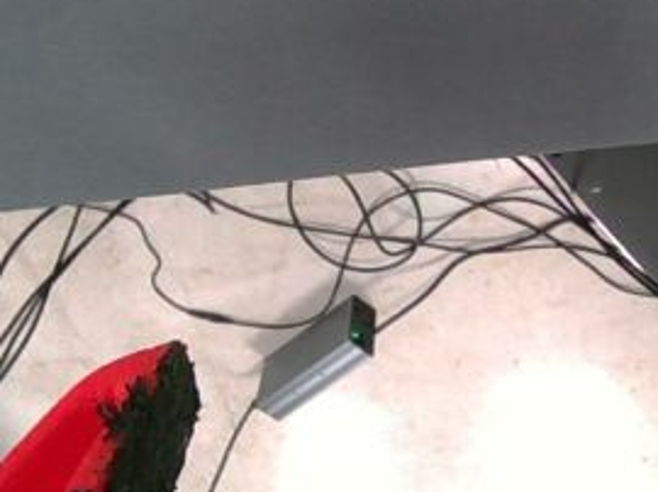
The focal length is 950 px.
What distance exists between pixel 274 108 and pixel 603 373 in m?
1.447

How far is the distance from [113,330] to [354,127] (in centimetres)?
140.5

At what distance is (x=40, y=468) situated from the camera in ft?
0.258

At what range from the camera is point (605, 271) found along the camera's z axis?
142.6cm

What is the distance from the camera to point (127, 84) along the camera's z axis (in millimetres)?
225

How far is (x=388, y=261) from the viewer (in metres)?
1.443

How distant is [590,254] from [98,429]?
138.8 cm

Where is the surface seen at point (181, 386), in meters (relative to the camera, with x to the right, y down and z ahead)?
(-0.015, 0.014, 0.102)

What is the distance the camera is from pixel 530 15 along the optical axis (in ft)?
0.675

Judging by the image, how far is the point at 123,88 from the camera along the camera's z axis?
0.742 feet

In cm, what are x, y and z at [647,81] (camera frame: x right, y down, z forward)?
(7.5, -3.9, 21.3)

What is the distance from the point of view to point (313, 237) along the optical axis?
1424 mm

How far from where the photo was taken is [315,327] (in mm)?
1515

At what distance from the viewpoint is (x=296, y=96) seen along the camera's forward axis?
0.224 m

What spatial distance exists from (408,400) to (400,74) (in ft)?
4.816

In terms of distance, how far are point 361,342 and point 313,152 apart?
121.2 cm

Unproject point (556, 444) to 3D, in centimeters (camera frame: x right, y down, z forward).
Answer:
(41.2, 35.8, 170.0)
